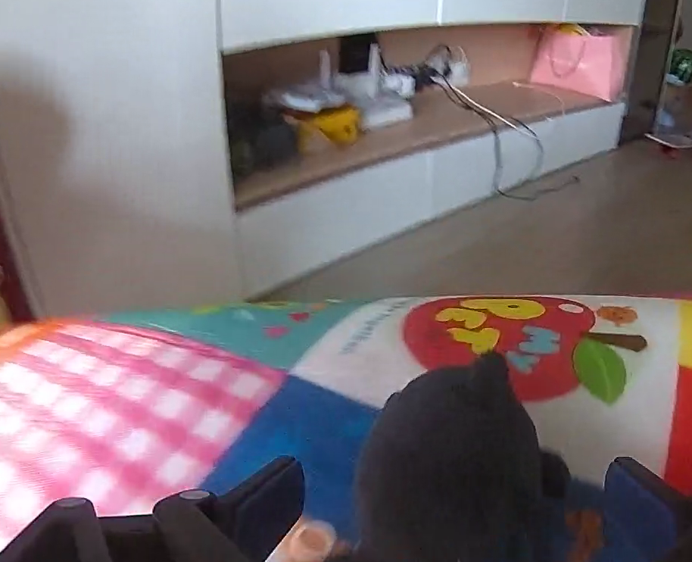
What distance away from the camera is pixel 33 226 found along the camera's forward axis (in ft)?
2.83

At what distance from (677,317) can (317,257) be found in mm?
1039

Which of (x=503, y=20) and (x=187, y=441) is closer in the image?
(x=187, y=441)

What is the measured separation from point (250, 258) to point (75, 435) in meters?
0.94

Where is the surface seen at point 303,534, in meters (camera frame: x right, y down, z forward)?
(-0.021, 0.104, 0.219)

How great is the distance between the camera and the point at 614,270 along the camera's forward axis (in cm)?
133.3

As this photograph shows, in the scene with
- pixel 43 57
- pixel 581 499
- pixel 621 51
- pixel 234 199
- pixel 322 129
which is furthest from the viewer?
pixel 621 51

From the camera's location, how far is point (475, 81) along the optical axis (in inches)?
71.62

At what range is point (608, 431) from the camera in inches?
9.80

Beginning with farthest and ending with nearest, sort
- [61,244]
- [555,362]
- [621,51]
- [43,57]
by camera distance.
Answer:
[621,51], [61,244], [43,57], [555,362]

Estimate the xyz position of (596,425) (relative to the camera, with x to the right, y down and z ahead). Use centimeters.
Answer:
(12.3, 7.1, 25.3)

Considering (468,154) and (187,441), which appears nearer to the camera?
(187,441)

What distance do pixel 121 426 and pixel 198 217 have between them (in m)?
0.84

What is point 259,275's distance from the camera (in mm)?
1224

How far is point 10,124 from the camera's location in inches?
30.02

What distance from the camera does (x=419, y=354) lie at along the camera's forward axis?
0.30 meters

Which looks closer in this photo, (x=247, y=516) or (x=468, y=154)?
(x=247, y=516)

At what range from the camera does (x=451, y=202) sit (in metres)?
1.52

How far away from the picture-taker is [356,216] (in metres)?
1.33

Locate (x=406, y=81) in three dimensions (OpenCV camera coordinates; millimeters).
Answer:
(162, -591, 1592)

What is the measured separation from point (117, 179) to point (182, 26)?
28.3cm

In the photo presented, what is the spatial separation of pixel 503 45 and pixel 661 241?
2.933 ft

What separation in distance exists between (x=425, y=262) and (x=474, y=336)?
1065 millimetres
